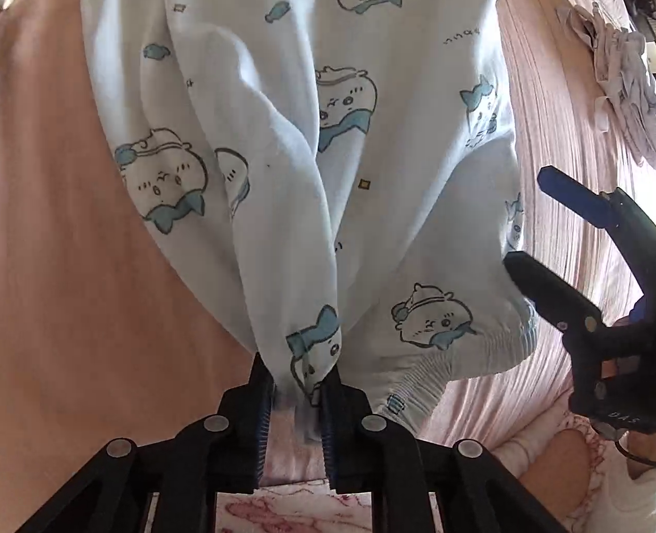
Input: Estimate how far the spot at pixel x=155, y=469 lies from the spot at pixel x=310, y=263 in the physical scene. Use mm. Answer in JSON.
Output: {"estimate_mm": 68}
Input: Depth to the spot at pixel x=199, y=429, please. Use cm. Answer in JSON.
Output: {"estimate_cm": 6.4}
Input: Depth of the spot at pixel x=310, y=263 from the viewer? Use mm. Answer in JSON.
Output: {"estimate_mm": 88}
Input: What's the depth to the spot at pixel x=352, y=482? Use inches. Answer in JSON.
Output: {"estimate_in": 2.4}
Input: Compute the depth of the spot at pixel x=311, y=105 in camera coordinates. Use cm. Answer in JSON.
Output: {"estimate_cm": 9.7}
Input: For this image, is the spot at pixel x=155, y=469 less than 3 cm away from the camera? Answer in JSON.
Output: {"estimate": false}
